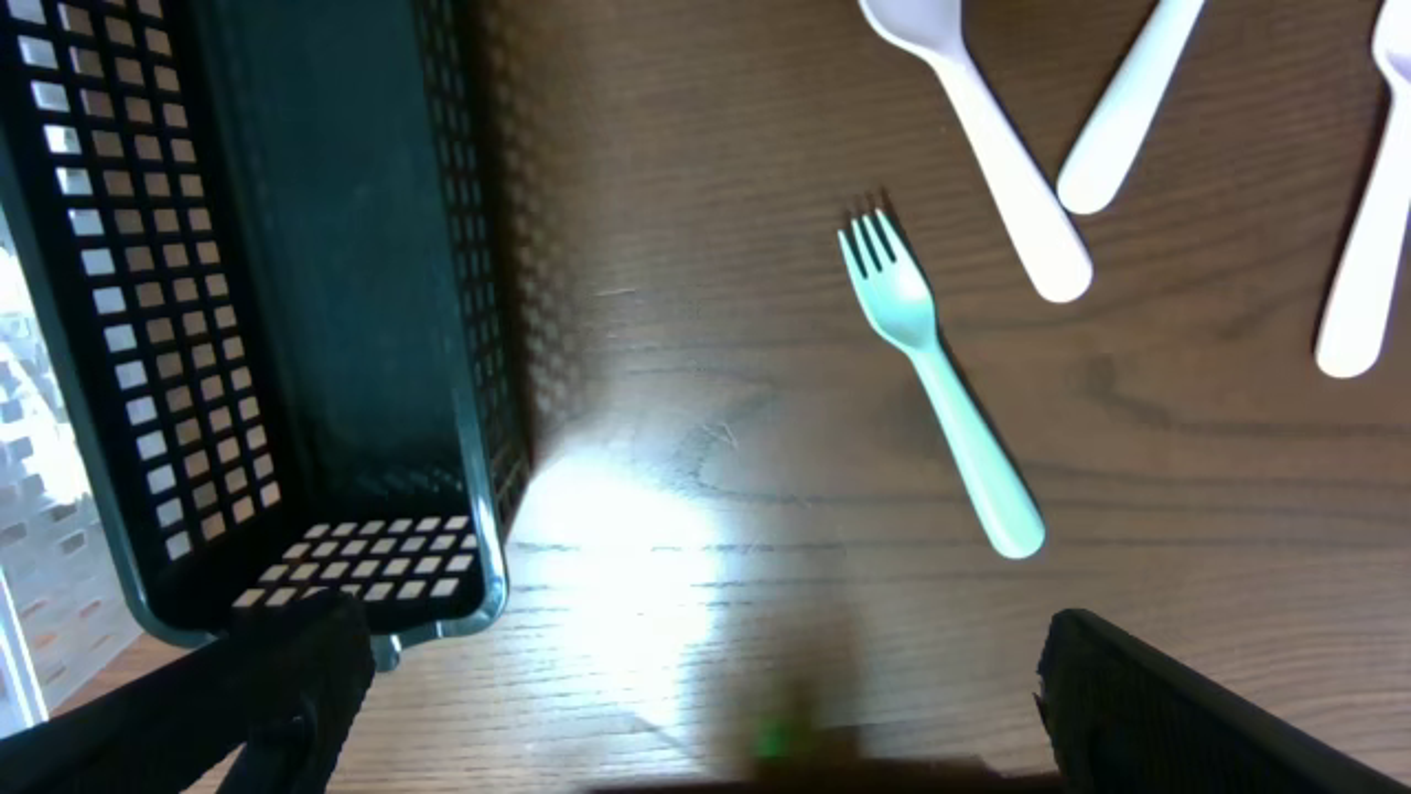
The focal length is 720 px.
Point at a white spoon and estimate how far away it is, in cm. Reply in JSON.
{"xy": [1026, 217], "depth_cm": 26.7}
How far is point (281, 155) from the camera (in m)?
0.28
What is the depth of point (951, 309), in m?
0.28
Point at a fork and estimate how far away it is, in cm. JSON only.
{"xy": [889, 283], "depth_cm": 27.6}
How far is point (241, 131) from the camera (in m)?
0.28
